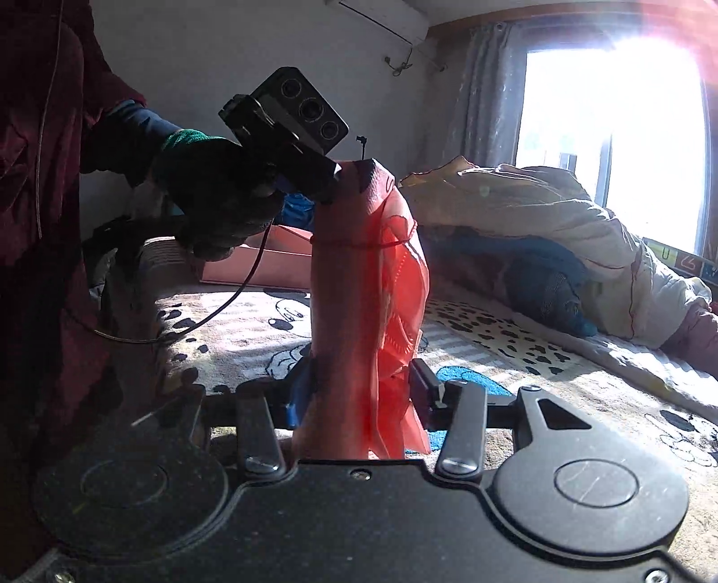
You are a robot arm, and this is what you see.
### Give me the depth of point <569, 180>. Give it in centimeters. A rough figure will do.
73 centimeters

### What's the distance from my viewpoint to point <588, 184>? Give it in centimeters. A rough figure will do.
159 centimeters

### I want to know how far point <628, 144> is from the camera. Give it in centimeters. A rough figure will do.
134 centimeters

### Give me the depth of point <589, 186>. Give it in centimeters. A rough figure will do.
159 centimeters

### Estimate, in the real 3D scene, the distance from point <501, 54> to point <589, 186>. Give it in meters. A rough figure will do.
1.12 meters

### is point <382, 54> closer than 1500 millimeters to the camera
no

